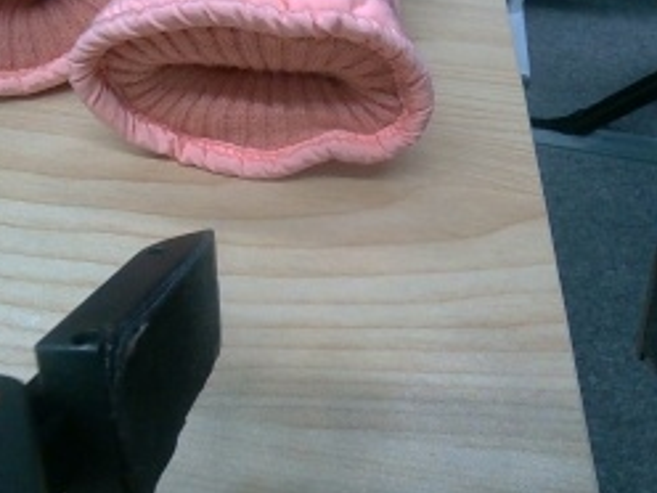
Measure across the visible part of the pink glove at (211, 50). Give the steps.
Real span ≈ 8.8 cm
Opposite edges: (72, 50), (414, 50)
Span in pixels = 414 − 72 = 342 px
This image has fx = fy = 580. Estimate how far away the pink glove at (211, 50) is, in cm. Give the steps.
Distance from the camera = focal length × real span ÷ span in pixels = 580 × 8.8 ÷ 342 = 14.9 cm
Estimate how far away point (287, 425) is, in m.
0.124
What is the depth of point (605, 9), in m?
1.738
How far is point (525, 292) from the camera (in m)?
0.156
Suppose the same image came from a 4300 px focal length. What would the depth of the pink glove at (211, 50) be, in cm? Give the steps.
Distance from the camera = focal length × real span ÷ span in pixels = 4300 × 8.8 ÷ 342 = 110.6 cm
